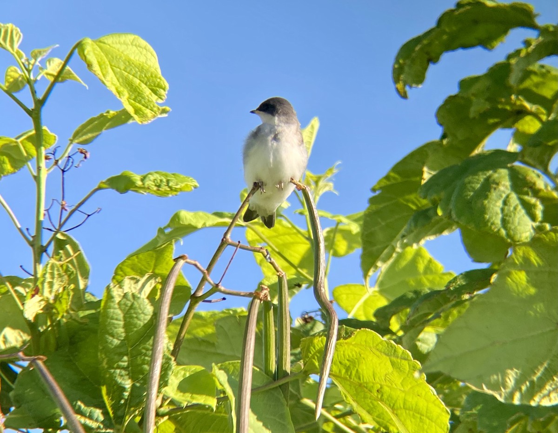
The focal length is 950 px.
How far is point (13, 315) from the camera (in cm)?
87.4
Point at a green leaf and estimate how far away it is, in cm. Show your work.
Location: (126, 353)
Opposite edges: (125, 293), (126, 423)
Span in pixels = √((126 − 125)² + (423 − 293)²) = 130 px
Real span ≈ 10.9 cm
Depth = focal length × real span ÷ span in pixels = 950 × 10.9 ÷ 130 = 79.7 cm
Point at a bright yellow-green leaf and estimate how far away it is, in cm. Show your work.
Location: (150, 183)
Opposite edges: (100, 182), (197, 183)
Span in pixels = √((197 − 100)² + (183 − 182)²) = 97 px
Real span ≈ 9.5 cm
Depth = focal length × real span ÷ span in pixels = 950 × 9.5 ÷ 97 = 93.0 cm
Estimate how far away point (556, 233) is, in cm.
90.1
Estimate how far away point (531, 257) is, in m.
0.892
